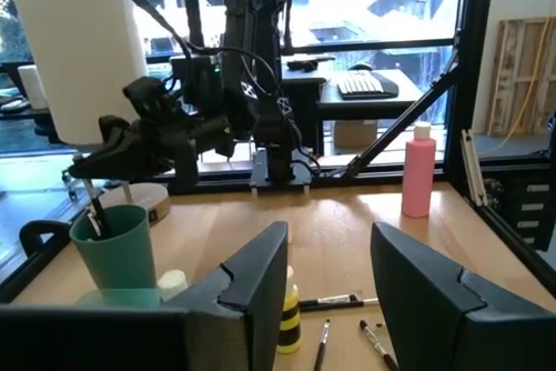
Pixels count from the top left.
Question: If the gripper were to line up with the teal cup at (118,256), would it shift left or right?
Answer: left

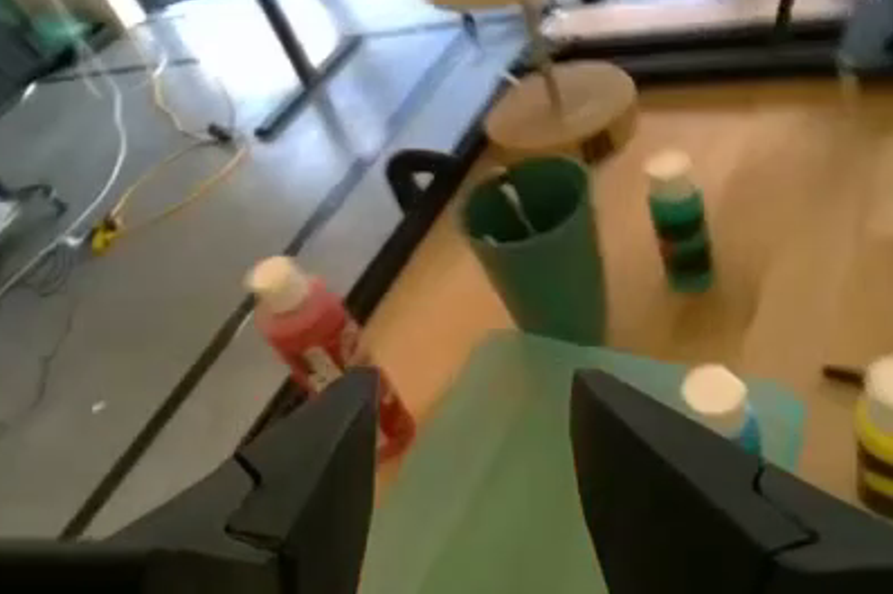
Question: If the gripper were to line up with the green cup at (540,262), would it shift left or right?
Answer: right

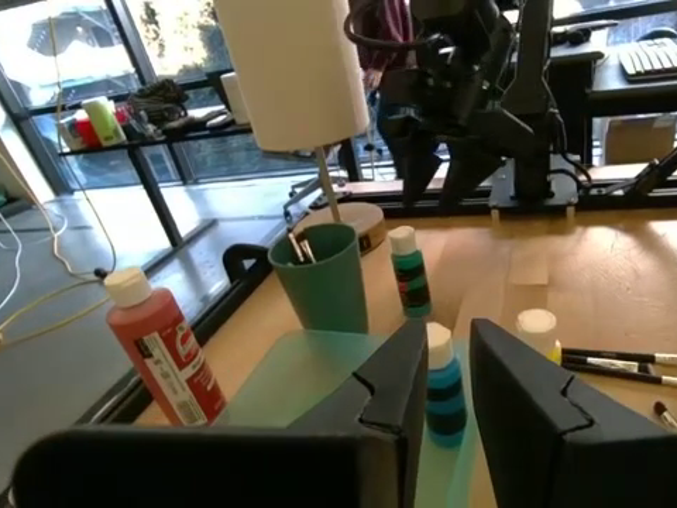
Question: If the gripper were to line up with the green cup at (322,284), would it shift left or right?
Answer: left

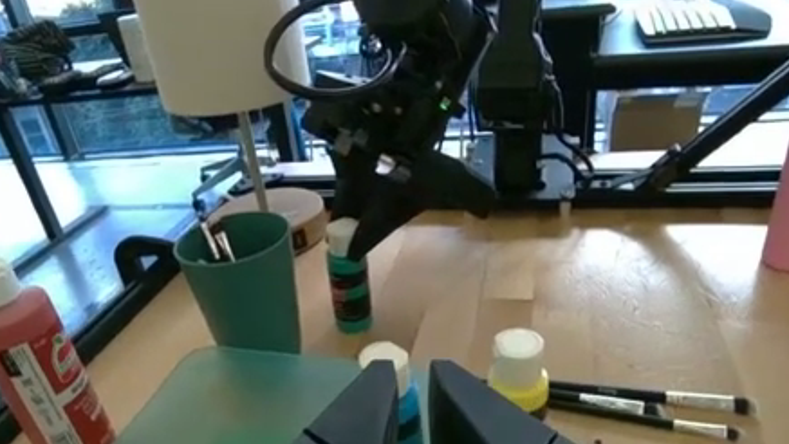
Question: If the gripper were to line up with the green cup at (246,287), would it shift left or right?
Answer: left

